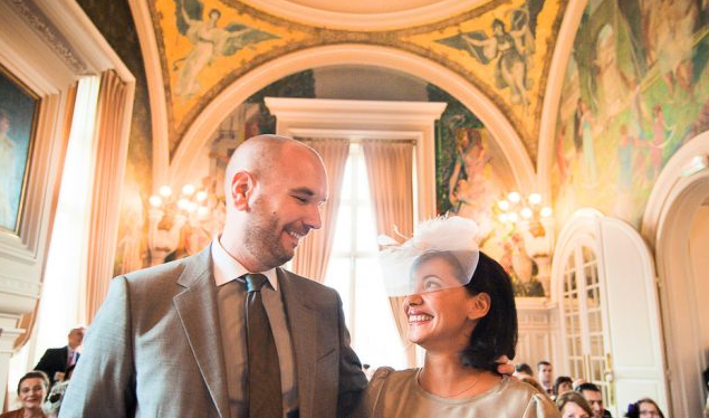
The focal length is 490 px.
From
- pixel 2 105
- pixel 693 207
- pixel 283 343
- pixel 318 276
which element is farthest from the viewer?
pixel 318 276

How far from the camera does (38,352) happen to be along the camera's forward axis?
5670mm

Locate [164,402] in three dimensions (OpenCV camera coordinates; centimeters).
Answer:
(-48, 49, 122)

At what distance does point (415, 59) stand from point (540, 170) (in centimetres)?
345

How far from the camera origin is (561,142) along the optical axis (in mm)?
9438

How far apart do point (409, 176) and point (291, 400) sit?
928 centimetres

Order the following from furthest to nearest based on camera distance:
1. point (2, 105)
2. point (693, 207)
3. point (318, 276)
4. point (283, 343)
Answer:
point (318, 276) > point (693, 207) > point (2, 105) > point (283, 343)

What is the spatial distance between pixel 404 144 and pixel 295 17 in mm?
3279

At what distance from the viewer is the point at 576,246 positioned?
7.98 metres

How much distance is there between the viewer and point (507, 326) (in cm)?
157

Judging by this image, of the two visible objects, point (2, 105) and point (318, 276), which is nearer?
point (2, 105)

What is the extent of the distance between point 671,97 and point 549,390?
442 centimetres

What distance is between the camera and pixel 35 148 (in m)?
5.05

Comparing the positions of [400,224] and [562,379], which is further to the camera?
[400,224]

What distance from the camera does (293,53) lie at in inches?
410

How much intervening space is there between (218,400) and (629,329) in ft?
21.6

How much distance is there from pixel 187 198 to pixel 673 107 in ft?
25.5

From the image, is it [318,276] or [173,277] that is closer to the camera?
[173,277]

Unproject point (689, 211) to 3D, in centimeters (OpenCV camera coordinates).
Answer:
(427, 5, 613)

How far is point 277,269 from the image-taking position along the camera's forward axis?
5.08ft

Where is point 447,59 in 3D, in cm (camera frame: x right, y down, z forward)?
(195, -305, 1044)

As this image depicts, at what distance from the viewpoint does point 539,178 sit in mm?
9995

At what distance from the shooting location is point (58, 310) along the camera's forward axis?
6.16m
